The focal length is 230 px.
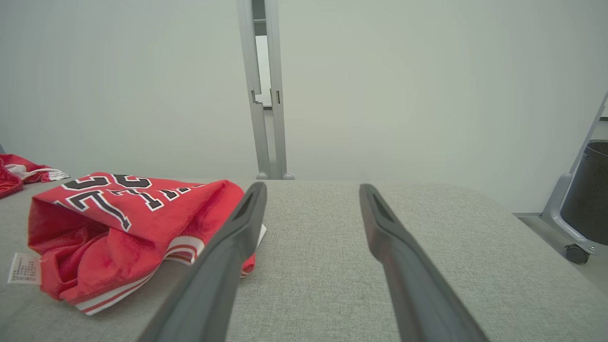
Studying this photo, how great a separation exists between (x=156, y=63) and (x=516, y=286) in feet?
2.90

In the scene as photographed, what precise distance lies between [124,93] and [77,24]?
21.1 centimetres

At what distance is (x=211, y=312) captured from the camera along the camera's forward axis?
0.06m

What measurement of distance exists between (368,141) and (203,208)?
56.3 cm

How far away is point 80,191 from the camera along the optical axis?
8.89 inches

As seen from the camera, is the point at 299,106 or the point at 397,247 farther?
the point at 299,106

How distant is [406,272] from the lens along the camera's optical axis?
66mm

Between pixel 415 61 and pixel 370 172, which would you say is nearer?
pixel 415 61

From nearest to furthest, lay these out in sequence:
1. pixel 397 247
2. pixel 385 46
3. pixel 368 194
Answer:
pixel 397 247 → pixel 368 194 → pixel 385 46

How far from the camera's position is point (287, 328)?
0.20m

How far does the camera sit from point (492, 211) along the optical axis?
378mm

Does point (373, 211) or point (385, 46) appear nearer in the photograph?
point (373, 211)

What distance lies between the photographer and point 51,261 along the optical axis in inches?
8.11

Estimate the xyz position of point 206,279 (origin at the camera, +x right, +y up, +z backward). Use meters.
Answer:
(-0.027, -0.030, -0.064)

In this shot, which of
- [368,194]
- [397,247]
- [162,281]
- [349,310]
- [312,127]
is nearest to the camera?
[397,247]

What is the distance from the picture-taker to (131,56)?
65.1cm

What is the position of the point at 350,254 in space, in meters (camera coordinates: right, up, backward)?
(0.056, -0.100, -0.276)

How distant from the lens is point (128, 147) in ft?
2.55

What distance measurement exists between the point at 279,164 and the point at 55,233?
0.57 m

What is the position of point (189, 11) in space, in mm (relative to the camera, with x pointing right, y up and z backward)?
(-300, 414, -598)

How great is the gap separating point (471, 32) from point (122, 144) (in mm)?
1093

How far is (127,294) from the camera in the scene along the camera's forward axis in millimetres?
207

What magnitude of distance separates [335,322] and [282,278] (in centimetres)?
6.9
